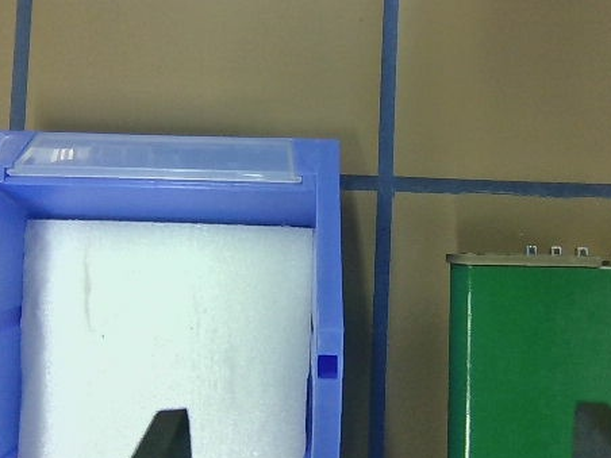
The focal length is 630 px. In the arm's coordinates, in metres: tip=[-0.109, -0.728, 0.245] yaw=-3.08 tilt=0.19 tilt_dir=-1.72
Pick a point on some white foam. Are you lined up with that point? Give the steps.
White foam: pixel (149, 316)
Spot straight below the gripper: (349, 349)
Offset right in the image ≈ -0.112 m
Offset up in the image ≈ 0.005 m
Image right, in the arm's axes = (cos(yaw), sin(yaw)) = (cos(-3.08), sin(-3.08)) = (-0.998, -0.062)
Image up, in the arm's axes = (-sin(yaw), cos(yaw)) = (0.062, -0.998)
Move = offset right · image right + offset up · image up = -0.112 · (-0.998, -0.062) + 0.005 · (0.062, -0.998) = (0.112, 0.002) m
Goal = tip + move = (-0.109, -0.728) + (0.112, 0.002) = (0.003, -0.726) m
Distance to move = √(0.112² + 0.002²) = 0.112 m
Lined up (within 0.02 m)? 0.112 ≥ 0.02, so no
